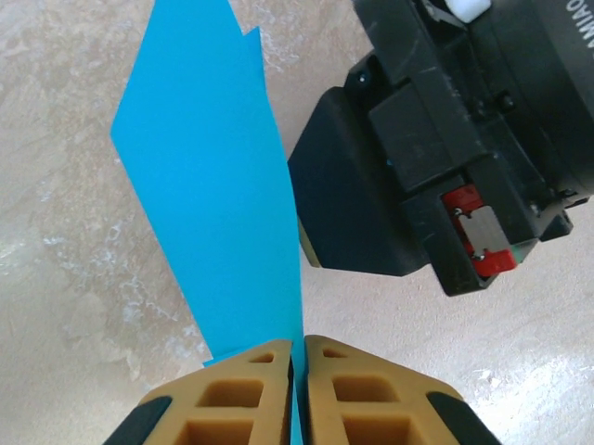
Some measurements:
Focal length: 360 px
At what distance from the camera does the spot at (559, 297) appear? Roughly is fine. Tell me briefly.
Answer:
It's roughly 17 cm from the lens.
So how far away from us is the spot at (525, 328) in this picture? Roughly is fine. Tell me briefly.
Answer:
Approximately 17 cm.
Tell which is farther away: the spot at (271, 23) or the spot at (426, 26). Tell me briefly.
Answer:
The spot at (271, 23) lies farther out.
